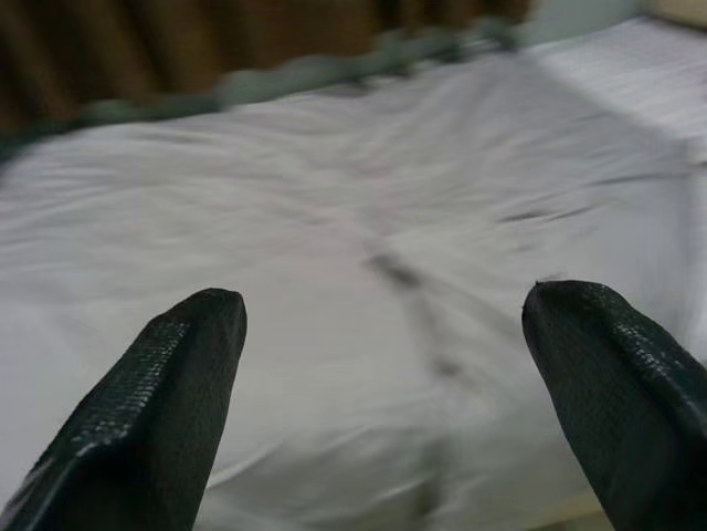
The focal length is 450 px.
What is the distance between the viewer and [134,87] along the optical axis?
3.231 feet

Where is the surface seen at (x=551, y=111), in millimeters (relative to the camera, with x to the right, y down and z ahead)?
(377, -301, 869)

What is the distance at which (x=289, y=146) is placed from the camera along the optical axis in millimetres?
919

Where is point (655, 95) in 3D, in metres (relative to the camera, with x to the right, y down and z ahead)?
(0.591, -0.338, 0.883)

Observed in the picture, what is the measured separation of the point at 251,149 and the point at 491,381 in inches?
27.49

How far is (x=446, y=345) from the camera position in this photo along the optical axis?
0.46 m

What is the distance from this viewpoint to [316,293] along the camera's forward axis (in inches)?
22.65

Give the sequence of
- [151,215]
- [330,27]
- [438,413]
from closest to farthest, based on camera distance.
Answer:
[438,413] < [151,215] < [330,27]

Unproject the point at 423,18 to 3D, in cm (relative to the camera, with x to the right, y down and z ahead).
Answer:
(15.3, -57.7, 103.8)

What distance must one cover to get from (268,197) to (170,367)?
2.486 ft

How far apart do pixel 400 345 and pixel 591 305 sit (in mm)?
423

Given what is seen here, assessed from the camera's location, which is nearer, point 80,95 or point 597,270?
point 597,270

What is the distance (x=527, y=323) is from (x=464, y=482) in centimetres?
37.9

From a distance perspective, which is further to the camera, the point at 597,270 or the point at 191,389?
the point at 597,270

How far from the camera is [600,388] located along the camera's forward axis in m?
0.07

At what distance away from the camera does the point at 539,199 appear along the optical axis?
0.63 metres

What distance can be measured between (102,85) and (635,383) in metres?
1.23

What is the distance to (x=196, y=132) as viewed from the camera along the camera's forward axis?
1.01 meters

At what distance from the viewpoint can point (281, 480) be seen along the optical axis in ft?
1.45

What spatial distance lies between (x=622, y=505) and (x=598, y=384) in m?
0.02

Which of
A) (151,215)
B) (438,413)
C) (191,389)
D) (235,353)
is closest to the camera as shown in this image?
(191,389)

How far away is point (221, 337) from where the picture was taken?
3.42 inches

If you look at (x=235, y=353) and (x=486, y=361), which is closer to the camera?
(x=235, y=353)
